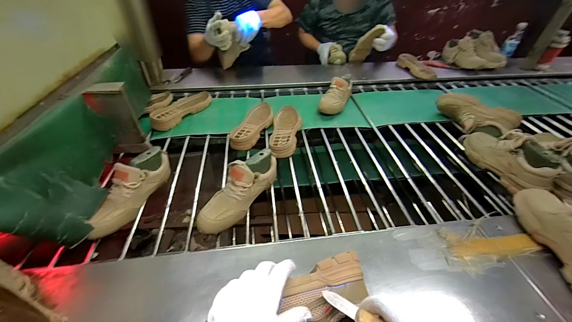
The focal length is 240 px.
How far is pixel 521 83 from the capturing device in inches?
49.92

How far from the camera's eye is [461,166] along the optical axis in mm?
802

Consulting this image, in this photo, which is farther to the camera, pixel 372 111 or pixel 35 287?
pixel 372 111

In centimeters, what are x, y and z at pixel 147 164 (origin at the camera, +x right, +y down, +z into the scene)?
(-36.3, 0.9, 64.1)

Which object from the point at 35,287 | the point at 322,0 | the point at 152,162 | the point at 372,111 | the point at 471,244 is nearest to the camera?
the point at 35,287

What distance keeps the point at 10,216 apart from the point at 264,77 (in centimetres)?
137.7

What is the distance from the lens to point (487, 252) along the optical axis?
0.524 metres

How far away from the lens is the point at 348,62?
138.5 cm

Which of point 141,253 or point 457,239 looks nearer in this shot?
point 457,239

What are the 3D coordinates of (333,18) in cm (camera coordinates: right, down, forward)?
(27.6, -82.7, 141.3)

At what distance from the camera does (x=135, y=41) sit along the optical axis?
95.6cm

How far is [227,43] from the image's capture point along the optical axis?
1047mm

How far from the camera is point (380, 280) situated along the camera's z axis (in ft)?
1.591

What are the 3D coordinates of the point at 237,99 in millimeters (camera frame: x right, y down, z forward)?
(-216, -274, 1085)

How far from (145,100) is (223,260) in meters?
0.740

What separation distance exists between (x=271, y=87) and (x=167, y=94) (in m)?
0.453

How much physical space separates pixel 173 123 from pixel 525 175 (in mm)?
1122

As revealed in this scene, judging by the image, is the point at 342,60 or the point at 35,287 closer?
the point at 35,287

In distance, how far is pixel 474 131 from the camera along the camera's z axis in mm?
919

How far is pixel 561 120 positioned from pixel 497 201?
71.3 centimetres

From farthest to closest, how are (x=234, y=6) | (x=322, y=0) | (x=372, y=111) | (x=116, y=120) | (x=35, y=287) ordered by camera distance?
1. (x=322, y=0)
2. (x=234, y=6)
3. (x=372, y=111)
4. (x=116, y=120)
5. (x=35, y=287)

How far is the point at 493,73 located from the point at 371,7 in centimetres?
73.7

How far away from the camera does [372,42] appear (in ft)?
3.967
